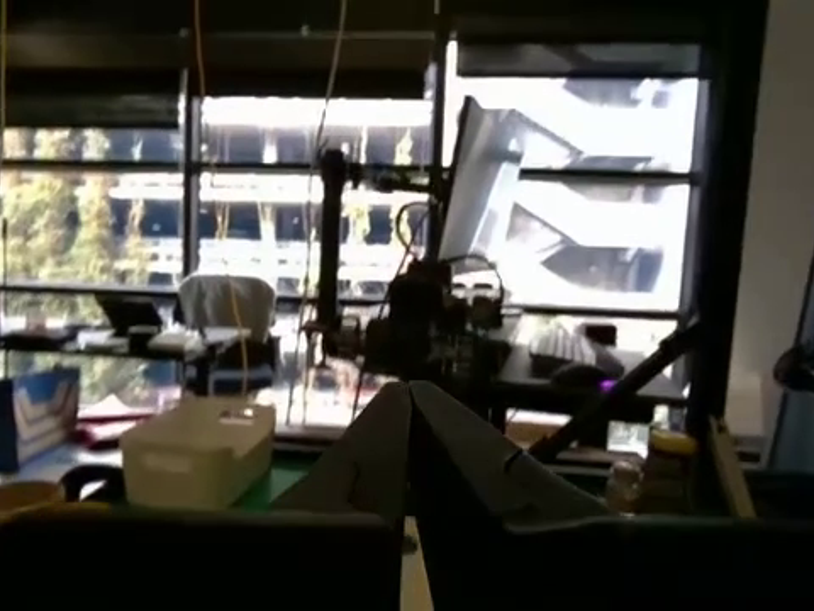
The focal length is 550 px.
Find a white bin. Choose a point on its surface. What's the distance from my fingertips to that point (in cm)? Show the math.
Where the fingertips would meet: pixel (408, 407), depth ≈ 11.0 cm
White bin: pixel (200, 448), depth ≈ 59.6 cm
Ahead = object depth − fingertip depth = 59.6 − 11.0 = 48.6 cm
Right of the fingertips ≈ -18.0 cm
Down from the fingertips ≈ 13.0 cm
Distance = √(ahead² + right² + down²) = √(48.6² + (-18.0)² + 13.0²) = 53.4 cm
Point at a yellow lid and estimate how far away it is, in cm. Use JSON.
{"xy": [667, 442], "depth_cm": 60.3}
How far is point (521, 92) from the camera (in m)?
3.326
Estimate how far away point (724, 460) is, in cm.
66.8
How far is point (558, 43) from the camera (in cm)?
325.3
